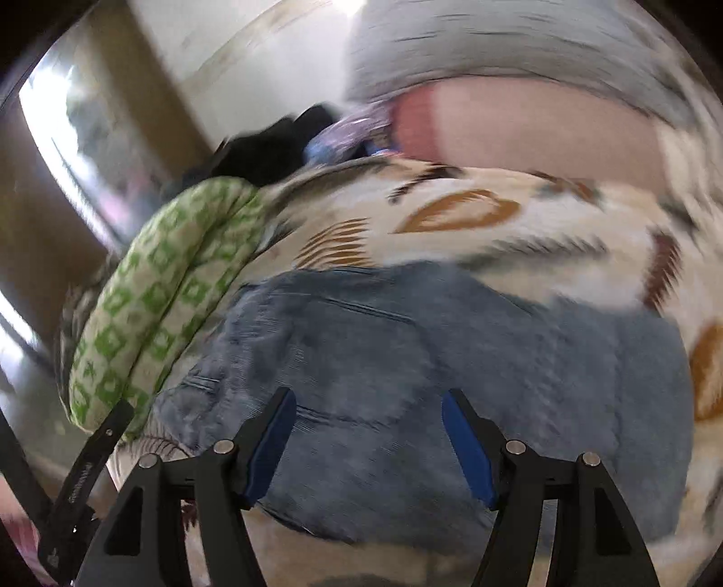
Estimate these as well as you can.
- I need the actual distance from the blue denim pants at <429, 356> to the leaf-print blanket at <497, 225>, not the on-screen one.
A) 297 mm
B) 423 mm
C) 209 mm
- C)
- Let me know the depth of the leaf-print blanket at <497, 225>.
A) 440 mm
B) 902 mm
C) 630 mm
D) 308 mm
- D)
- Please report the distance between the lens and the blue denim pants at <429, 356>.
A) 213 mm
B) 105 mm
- A)
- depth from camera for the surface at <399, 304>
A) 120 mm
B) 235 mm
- B)
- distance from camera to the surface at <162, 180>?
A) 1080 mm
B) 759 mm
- B)
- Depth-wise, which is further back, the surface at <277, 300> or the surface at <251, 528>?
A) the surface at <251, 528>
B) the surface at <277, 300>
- B)
